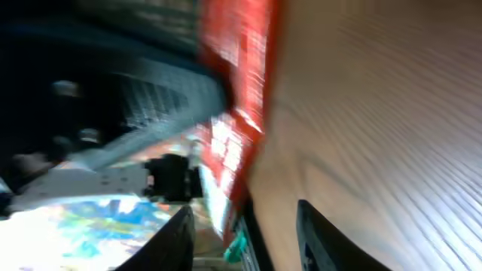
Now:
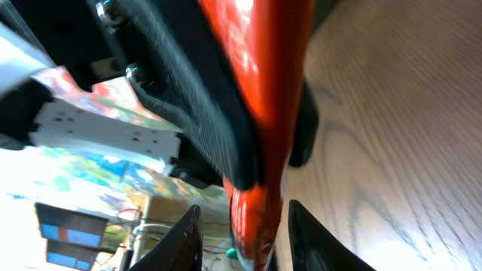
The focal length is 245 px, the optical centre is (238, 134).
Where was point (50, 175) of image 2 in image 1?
[75, 244]
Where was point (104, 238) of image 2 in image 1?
out of view
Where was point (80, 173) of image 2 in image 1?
[102, 233]
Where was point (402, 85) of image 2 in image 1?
[303, 46]
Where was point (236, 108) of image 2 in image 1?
moved
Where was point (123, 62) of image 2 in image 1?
moved
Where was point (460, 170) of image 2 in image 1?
[354, 101]
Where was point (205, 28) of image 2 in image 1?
moved
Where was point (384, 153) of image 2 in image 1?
[307, 112]
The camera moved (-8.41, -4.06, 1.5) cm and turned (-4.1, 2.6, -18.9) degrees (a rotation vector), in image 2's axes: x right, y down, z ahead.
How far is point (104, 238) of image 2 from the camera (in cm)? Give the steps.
Same point in image 1: out of view, so can't triangulate
Estimated depth ≈ 153.0 cm
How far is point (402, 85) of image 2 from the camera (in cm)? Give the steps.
Same point in image 1: (303, 46)
Lens distortion: small
Corrected for the turn = (303, 46) rotated by (4.1, -2.6, 18.9) degrees = (321, 52)
Parallax in x = 321 - 402 = -81 px
Pixels from centre = 321 - 238 = 83 px
Depth = (focal length * move right - pixels from centre * move ahead) / parallax = (245 * (-8.41) - 83 * 1.5) / (-81) = (-2060.45 - 124.5) / (-81) = -2184.95 / (-81) = 27.0 cm
